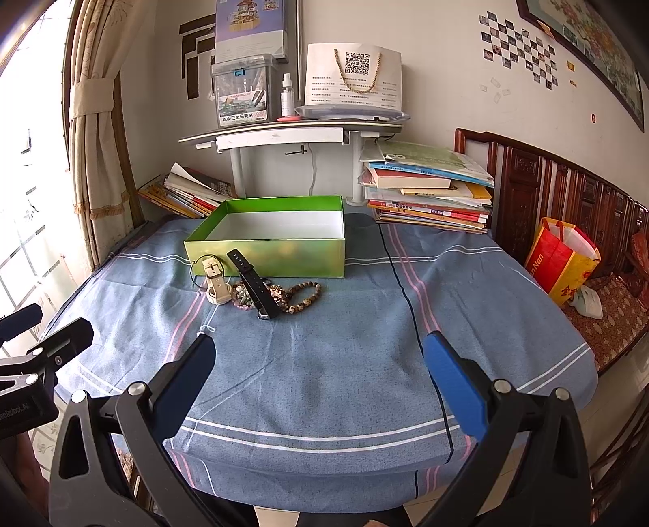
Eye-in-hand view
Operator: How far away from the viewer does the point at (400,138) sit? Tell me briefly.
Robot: The point at (400,138) sits 65.2 centimeters from the camera.
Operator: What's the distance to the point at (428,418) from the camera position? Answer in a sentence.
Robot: From the viewpoint of this photo, the point at (428,418) is 20.6 centimeters away.
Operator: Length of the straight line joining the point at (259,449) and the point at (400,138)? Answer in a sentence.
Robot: The straight-line distance between the point at (259,449) and the point at (400,138) is 78.2 centimeters.
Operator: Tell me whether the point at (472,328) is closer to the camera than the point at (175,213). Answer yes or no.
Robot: yes
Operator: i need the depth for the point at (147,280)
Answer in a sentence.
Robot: The estimated depth of the point at (147,280) from the camera is 41.3 centimeters.
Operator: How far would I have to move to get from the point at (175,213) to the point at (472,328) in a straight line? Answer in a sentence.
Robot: A straight line from the point at (175,213) to the point at (472,328) would be 82.2 centimeters long.
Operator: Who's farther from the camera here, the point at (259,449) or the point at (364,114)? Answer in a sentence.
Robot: Measured from the camera, the farther of the point at (259,449) and the point at (364,114) is the point at (364,114).
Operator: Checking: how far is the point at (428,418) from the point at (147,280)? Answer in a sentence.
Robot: A straight line from the point at (428,418) to the point at (147,280) would be 52.0 centimeters long.
